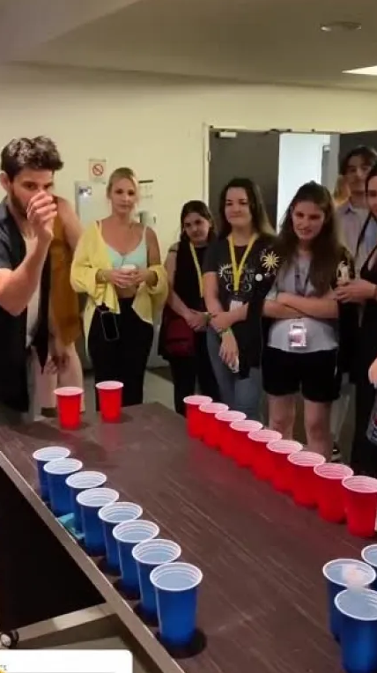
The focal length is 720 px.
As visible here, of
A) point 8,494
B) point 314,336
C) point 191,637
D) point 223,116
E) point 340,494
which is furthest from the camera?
point 223,116

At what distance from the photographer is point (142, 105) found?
204 inches

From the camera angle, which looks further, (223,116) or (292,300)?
(223,116)

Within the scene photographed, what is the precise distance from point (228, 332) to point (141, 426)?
1.17m

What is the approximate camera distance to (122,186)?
346 centimetres

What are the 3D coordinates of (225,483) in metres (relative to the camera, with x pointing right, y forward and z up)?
(0.08, 1.66, -0.34)

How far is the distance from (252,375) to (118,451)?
1391 mm

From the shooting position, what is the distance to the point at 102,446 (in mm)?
1899

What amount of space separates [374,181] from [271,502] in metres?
1.72

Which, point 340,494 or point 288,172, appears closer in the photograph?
point 340,494

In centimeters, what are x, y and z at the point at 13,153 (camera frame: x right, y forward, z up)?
(-51, 211, 53)

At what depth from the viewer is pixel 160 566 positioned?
1.17 m

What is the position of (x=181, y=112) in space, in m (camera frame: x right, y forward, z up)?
(-0.05, 5.36, 1.65)

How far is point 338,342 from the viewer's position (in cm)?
293

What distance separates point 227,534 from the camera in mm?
1420

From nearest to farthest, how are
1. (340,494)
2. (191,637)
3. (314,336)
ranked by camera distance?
(191,637)
(340,494)
(314,336)

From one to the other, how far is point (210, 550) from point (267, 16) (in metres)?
2.59

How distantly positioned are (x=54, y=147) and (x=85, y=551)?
4.13 ft

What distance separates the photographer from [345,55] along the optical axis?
4.26m

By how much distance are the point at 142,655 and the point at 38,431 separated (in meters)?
0.78

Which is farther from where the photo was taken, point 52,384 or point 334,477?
point 52,384

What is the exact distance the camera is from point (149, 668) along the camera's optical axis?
83.1 inches

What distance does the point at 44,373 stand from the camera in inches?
106
